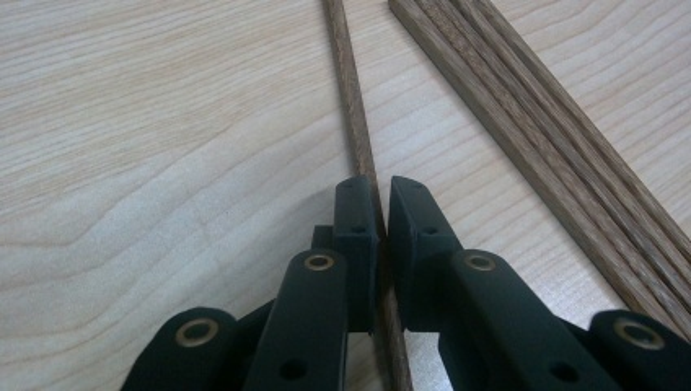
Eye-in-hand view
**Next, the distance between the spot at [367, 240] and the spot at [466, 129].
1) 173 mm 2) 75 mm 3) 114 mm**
2

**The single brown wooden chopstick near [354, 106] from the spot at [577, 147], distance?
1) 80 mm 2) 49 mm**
1

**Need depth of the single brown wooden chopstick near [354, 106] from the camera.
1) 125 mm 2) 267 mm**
1

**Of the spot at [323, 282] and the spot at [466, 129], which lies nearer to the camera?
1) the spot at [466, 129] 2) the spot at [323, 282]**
2

